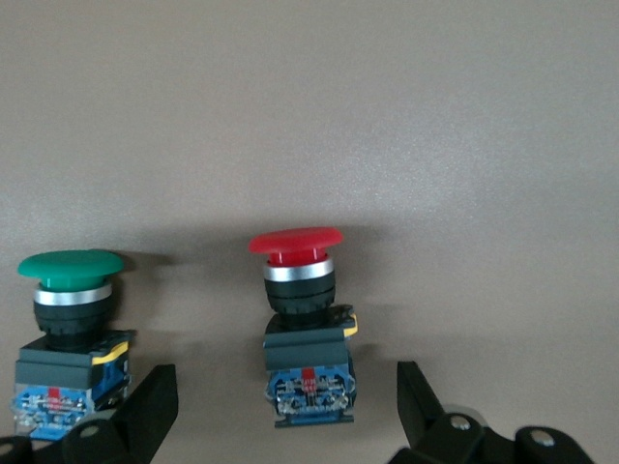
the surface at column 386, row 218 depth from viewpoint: 6.8 inches
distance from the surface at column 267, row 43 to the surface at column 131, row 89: 2.7 inches
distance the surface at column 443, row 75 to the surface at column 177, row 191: 5.2 inches
